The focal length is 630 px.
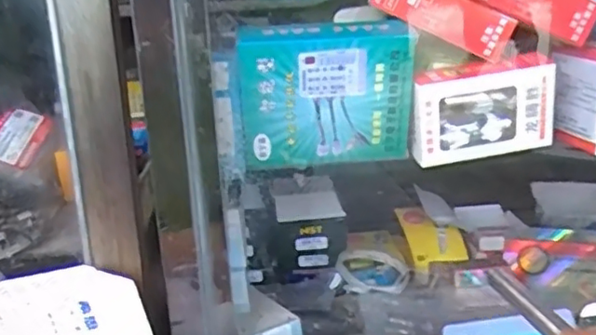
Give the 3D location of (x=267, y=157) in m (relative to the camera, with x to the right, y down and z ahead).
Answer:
(-0.025, -0.008, 0.529)

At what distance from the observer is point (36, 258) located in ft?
1.748

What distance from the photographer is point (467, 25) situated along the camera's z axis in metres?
0.496

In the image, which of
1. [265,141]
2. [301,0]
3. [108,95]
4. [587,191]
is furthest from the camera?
[301,0]

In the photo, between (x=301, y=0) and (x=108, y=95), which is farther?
(x=301, y=0)

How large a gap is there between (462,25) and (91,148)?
30.1cm

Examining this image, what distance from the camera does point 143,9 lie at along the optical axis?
0.458 meters

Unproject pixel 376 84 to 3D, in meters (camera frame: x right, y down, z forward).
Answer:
(0.062, -0.066, 0.498)

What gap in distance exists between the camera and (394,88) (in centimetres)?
50.2

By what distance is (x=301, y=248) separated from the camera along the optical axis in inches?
33.12

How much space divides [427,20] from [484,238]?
0.519 meters

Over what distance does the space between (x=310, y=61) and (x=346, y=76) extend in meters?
0.032

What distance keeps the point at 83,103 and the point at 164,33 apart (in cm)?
8.0

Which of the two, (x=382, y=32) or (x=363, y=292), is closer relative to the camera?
(x=382, y=32)

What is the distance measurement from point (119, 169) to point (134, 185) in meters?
0.017

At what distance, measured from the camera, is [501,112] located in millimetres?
526

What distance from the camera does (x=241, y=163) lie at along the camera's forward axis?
0.507 m

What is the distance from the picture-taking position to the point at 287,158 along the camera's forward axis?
1.744ft

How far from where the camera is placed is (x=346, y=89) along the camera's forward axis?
1.635ft

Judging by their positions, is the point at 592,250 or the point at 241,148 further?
the point at 592,250

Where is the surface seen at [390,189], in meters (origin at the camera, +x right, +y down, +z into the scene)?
(0.249, 0.059, 1.696)

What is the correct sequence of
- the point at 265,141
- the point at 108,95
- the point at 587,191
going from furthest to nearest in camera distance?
the point at 587,191 → the point at 265,141 → the point at 108,95
